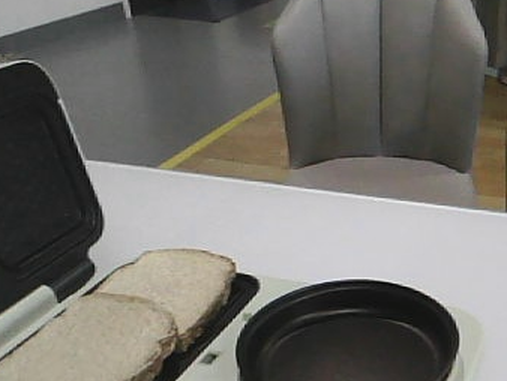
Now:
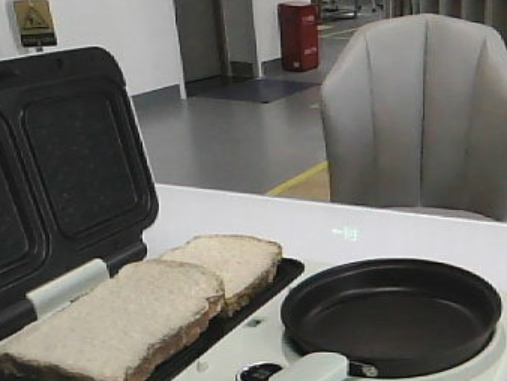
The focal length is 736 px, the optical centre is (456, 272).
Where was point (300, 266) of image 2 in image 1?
[255, 283]
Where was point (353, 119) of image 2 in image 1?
[307, 65]
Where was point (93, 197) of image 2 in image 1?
[34, 220]
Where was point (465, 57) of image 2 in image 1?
out of view
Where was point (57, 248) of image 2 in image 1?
out of view
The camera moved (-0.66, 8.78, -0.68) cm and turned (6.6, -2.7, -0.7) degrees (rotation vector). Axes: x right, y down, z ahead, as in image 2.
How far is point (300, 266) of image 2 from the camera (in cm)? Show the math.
Match in image 1: (255, 283)
Lens distortion: small
Without the rotation = (255, 283) rotated by (-6.6, 2.7, 0.7) degrees = (290, 365)
Disparity in y = 365 - 266 = 99 px
Pixels from centre = 365 - 272 = 93 px
Depth = (focal length × move down - pixels from centre × move ahead) / disparity = (736 × 8.78 - 93 × (-0.68)) / 99 = (6462.08 - (-63.24)) / 99 = 6525.32 / 99 = 65.9 cm
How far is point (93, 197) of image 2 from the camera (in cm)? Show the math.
Match in image 1: (34, 220)
Lens distortion: too large to triangulate
Depth by eye ≈ 63.0 cm
